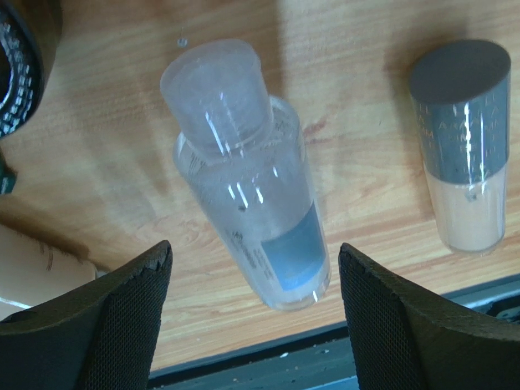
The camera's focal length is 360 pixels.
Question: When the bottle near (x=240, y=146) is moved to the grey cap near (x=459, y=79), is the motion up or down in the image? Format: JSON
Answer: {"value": "up"}

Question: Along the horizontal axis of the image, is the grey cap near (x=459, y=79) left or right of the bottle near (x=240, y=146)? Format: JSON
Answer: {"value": "right"}

